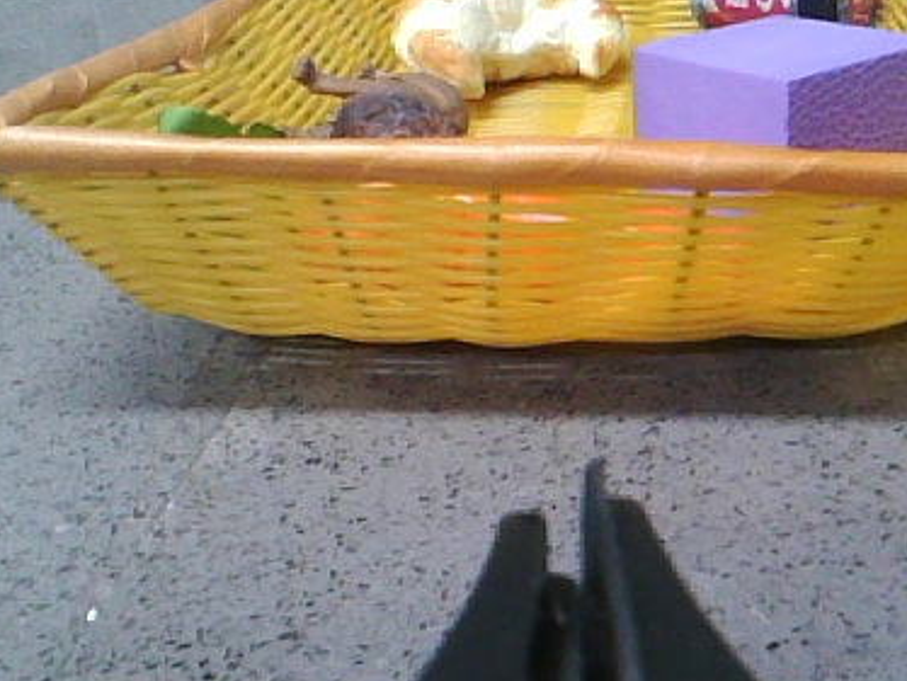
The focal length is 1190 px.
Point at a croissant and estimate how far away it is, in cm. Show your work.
Position in the image: (493, 20)
Endpoints: (395, 38), (610, 3)
Span in pixels = √((610 − 395)² + (38 − 3)²) = 218 px
True span ≈ 9.4 cm
Depth = focal length × true span / span in pixels = 1190 × 9.4 / 218 = 51.3 cm
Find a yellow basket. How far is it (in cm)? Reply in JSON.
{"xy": [537, 229], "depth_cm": 26.8}
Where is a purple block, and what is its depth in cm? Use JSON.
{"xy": [767, 81], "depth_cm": 29.2}
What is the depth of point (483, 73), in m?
0.514
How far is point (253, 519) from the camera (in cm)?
26.7
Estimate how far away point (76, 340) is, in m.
0.349
